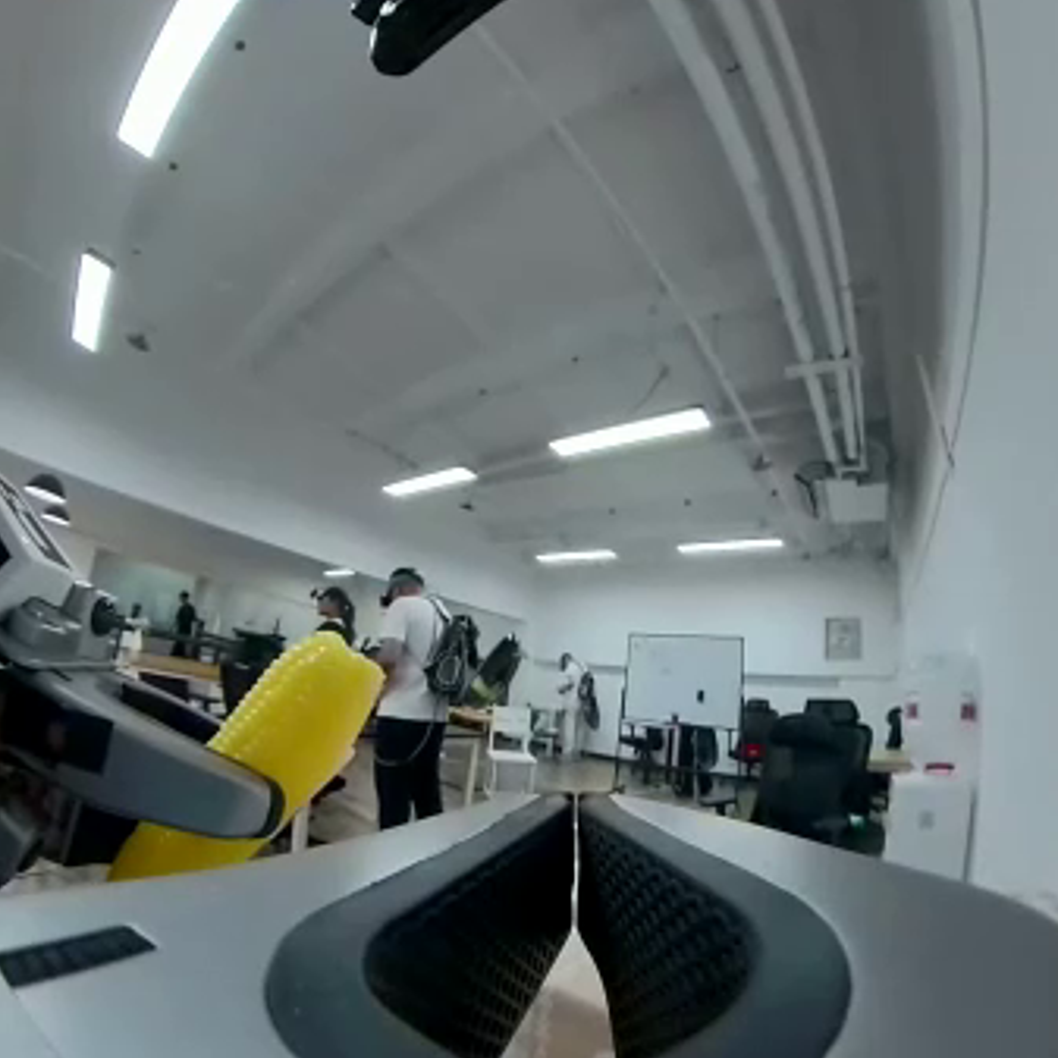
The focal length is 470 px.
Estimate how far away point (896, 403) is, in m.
3.20
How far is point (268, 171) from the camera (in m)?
2.07
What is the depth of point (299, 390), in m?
4.32
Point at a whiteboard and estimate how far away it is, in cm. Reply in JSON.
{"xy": [676, 676], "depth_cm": 456.4}
